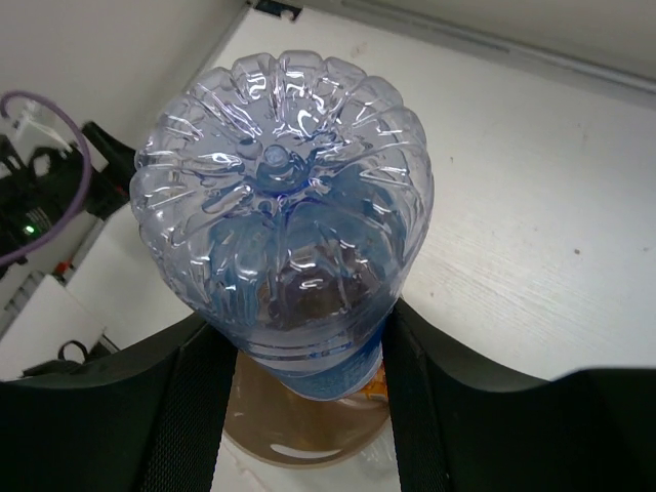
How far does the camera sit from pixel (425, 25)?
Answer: 656 millimetres
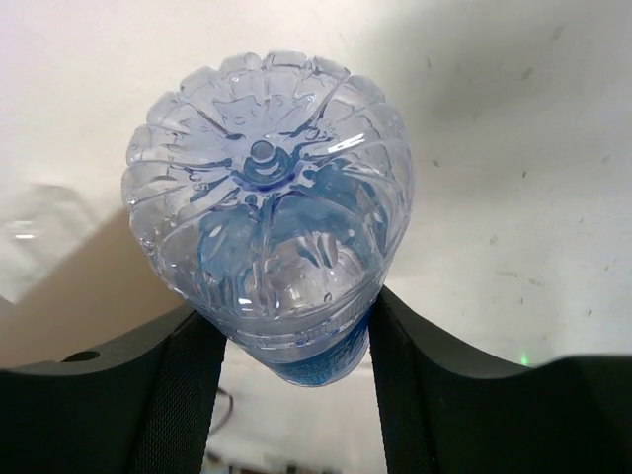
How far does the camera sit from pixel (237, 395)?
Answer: 722 millimetres
